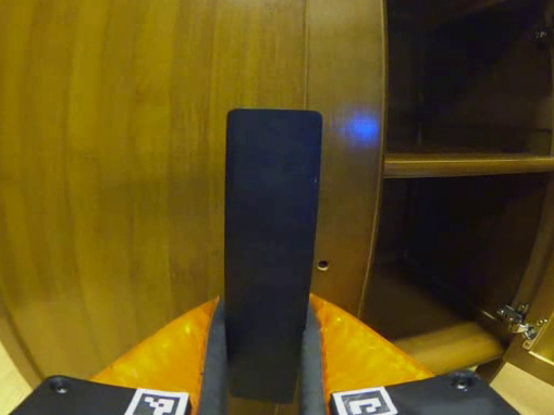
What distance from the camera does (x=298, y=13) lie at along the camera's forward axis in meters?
0.131

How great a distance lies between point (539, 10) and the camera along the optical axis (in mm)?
186

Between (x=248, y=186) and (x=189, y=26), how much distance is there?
0.295 feet

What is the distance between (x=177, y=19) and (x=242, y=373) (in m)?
0.182

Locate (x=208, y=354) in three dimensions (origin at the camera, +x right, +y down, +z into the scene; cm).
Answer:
(-2.3, 6.1, 11.4)

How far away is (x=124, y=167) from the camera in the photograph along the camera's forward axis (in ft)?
0.484

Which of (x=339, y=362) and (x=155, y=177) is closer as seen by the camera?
(x=339, y=362)

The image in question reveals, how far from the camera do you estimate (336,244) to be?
0.156 m

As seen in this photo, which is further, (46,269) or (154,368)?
(46,269)

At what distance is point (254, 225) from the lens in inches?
4.75

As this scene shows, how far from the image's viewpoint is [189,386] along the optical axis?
92 millimetres

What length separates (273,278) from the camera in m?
0.127

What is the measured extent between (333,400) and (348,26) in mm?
160

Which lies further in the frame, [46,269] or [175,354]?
[46,269]

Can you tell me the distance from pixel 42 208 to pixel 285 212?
0.423ft

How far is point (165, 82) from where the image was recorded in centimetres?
14.1

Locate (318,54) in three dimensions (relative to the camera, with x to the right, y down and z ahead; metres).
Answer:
(0.019, -0.075, 0.138)

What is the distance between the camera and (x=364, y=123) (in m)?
0.146

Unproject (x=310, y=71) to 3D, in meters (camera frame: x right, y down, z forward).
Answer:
(0.016, -0.067, 0.141)

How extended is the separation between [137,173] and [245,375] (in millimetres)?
113

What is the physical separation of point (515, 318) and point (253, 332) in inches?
9.52
